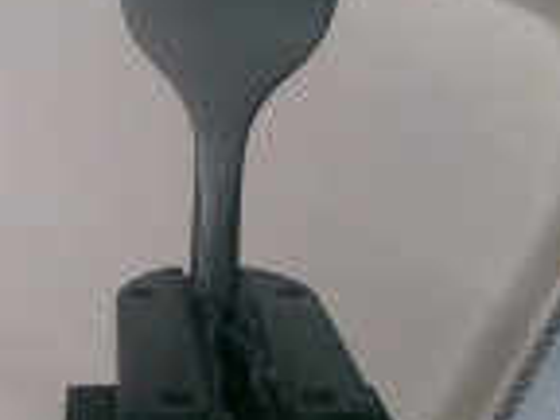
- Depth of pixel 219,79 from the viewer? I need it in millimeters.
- 98 mm.
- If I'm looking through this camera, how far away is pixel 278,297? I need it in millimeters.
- 100 mm.
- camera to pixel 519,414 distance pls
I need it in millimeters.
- 201 mm.
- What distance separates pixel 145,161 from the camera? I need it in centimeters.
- 21.2 cm.
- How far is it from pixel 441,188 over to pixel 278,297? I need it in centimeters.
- 11.9 cm.
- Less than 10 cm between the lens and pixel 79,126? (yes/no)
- No.
